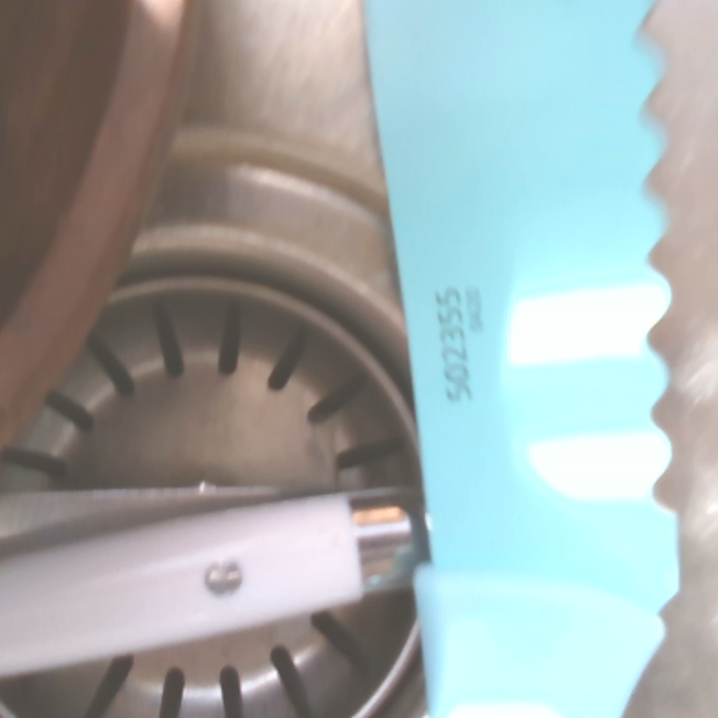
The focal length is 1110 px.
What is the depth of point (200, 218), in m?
0.179
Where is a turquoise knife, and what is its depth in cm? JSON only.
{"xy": [521, 206], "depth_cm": 18.0}
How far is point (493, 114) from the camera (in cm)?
18.0
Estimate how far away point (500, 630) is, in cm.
17.2
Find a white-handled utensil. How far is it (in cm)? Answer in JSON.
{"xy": [116, 590], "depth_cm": 15.9}
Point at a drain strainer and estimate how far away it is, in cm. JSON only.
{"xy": [244, 372], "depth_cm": 19.0}
